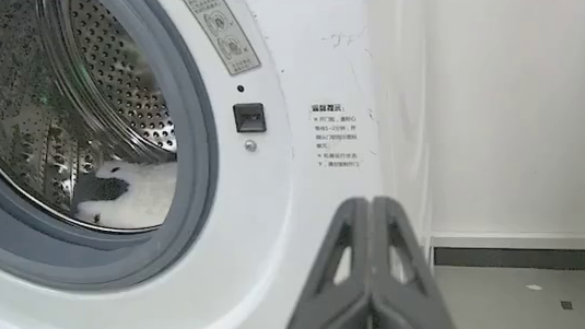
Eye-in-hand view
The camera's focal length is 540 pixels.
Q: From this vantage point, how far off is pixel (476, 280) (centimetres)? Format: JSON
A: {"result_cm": 96.2}
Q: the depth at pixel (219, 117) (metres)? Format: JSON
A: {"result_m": 0.419}
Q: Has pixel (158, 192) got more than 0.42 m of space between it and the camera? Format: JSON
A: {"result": true}
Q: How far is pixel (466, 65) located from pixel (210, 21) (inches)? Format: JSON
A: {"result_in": 22.1}
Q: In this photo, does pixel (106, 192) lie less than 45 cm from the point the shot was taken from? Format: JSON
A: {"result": false}
